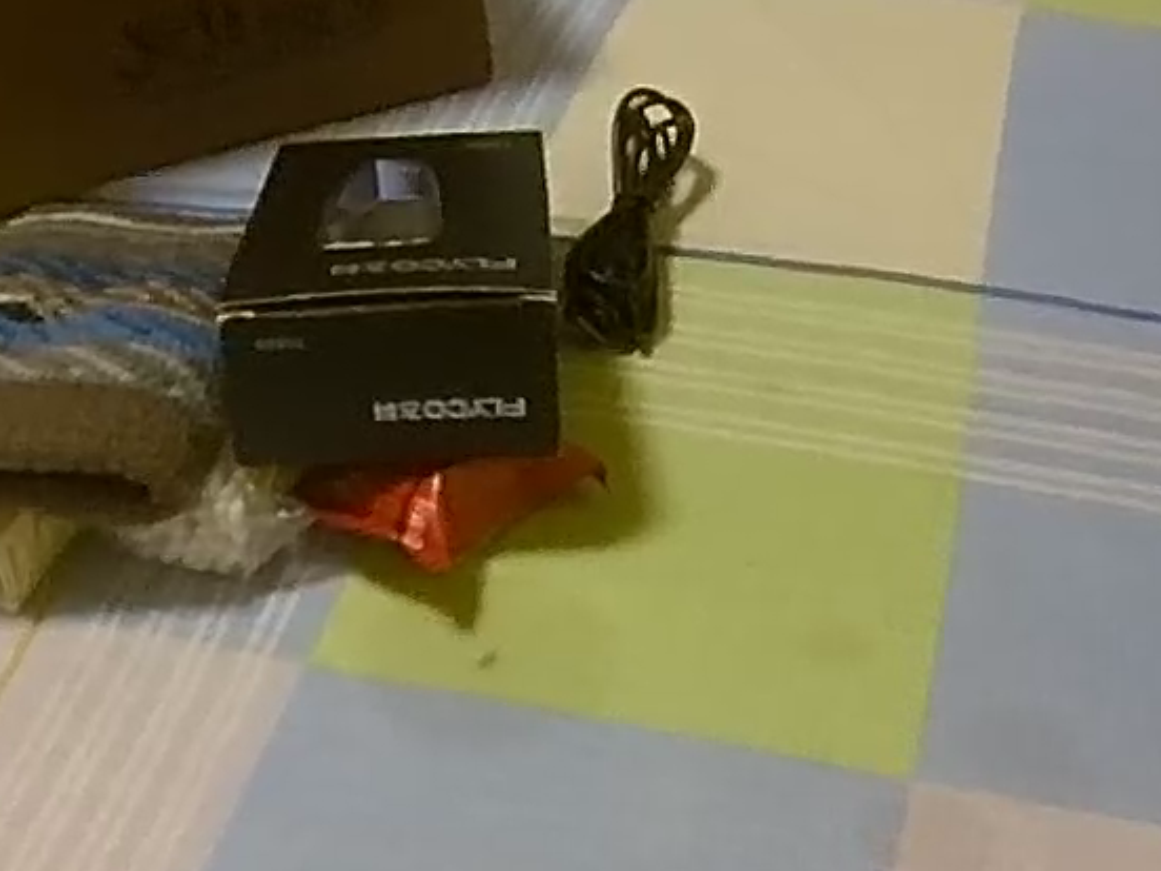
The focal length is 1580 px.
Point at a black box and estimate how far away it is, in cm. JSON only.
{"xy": [390, 314], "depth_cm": 35.8}
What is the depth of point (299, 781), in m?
0.375
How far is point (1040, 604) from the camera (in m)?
0.372
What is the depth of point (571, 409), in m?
0.435
